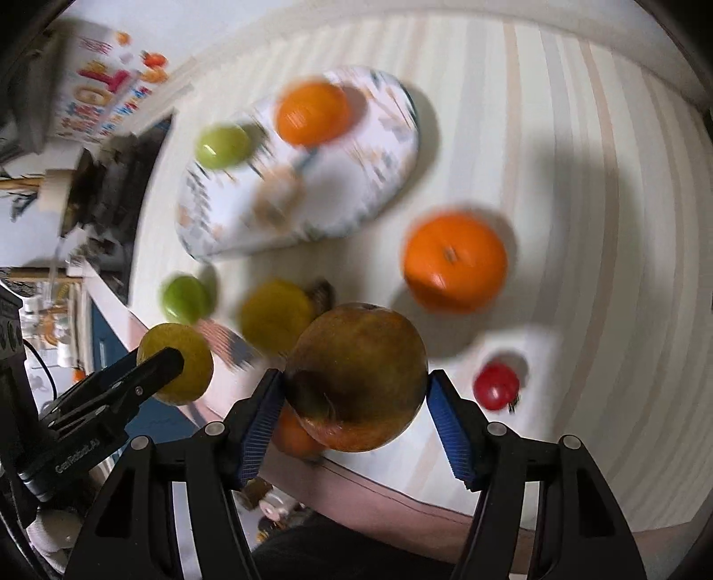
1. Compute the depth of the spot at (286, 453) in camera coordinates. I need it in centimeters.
I'd estimate 17.7 centimeters.
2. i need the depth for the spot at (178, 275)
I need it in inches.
Around 9.6 inches.
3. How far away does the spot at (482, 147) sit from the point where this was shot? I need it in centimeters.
Maybe 15.9 centimeters.
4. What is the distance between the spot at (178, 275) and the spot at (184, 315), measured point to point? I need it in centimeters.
4.4 centimeters or so.
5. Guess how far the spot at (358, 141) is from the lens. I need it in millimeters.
Estimated at 191 millimeters.
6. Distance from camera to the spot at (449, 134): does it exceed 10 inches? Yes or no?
no
